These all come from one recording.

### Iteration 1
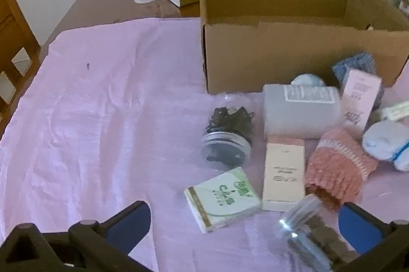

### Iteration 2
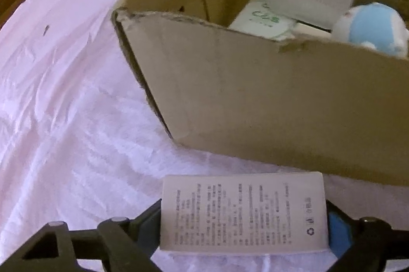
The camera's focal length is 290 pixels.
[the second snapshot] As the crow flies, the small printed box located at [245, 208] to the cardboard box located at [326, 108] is 2.2 inches.
